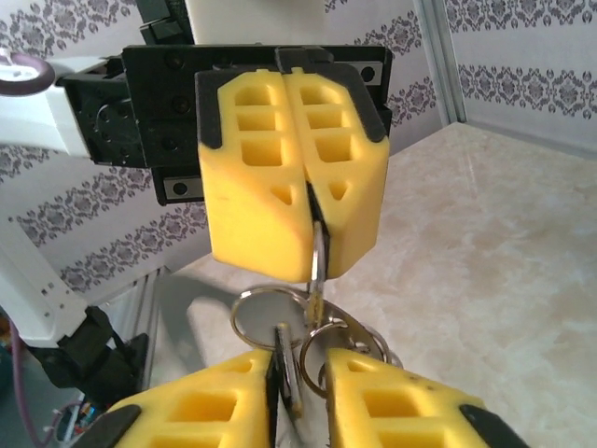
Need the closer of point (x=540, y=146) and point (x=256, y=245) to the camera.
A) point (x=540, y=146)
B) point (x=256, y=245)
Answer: B) point (x=256, y=245)
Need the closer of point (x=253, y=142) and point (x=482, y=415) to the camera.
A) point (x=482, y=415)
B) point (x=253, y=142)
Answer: A) point (x=482, y=415)
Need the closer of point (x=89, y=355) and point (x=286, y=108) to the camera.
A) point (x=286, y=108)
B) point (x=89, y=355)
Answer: A) point (x=286, y=108)
